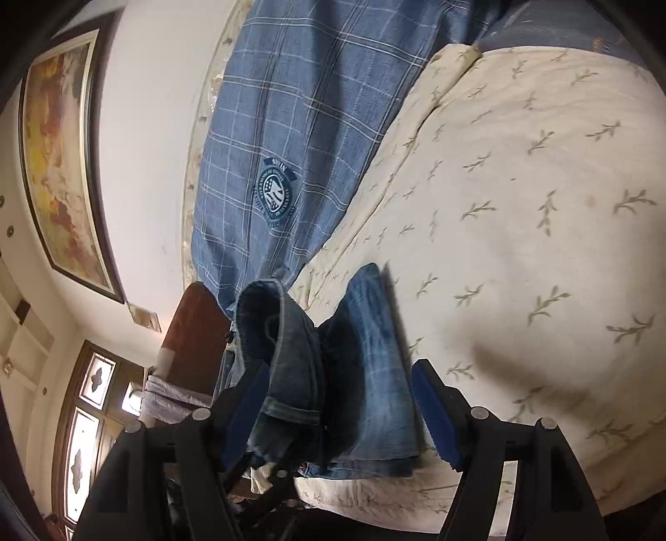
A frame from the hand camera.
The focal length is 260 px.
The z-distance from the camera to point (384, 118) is 34.3 cm.
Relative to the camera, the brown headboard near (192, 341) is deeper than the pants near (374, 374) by 86.0 cm.
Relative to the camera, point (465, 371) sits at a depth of 13.4 cm.
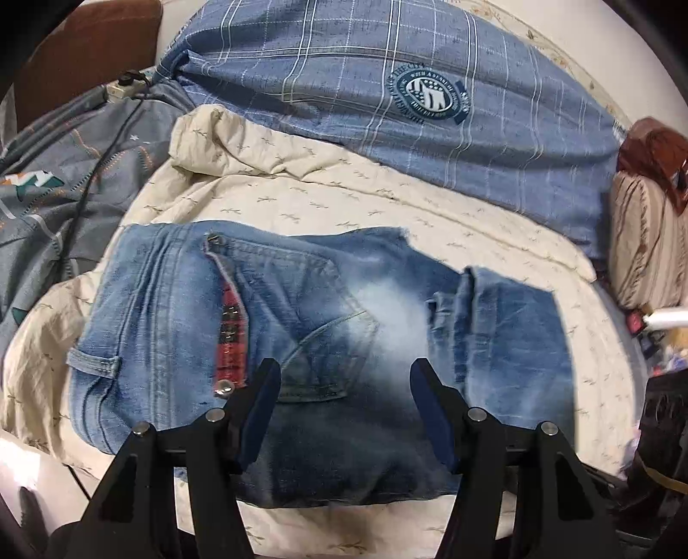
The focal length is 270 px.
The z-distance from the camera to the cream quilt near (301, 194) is 33.4 cm.
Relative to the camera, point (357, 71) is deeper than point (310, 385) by 18.6 cm.
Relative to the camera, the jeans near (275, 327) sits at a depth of 15.7 cm.
